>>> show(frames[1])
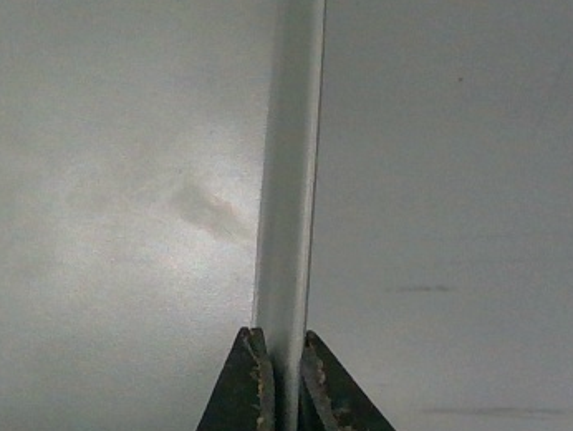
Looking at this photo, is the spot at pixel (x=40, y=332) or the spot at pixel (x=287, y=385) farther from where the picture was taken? spot at pixel (x=40, y=332)
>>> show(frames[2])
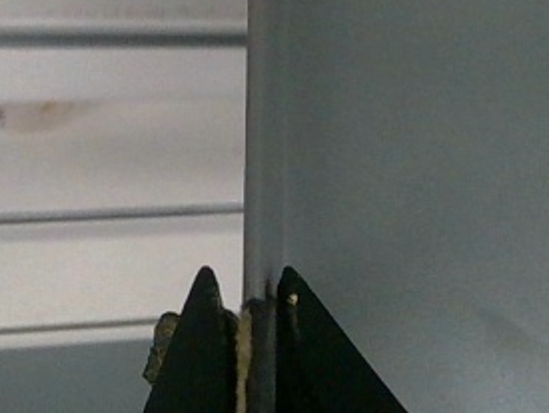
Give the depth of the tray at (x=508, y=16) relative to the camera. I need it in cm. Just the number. 12.3
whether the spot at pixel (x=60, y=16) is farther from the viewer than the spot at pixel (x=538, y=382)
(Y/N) Y
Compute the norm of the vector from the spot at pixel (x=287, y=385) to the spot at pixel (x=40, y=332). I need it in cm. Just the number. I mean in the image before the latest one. 4.8
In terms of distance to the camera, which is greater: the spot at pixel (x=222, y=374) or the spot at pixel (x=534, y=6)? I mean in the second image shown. spot at pixel (x=534, y=6)
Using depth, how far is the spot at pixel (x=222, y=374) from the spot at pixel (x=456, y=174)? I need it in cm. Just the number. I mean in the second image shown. 5.3
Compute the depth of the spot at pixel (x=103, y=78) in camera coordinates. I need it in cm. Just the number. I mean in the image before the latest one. 12.5
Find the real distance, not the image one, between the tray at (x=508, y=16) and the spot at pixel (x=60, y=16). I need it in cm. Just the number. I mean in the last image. 17.5
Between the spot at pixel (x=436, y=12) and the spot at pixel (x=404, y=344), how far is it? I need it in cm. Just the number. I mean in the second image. 4.8
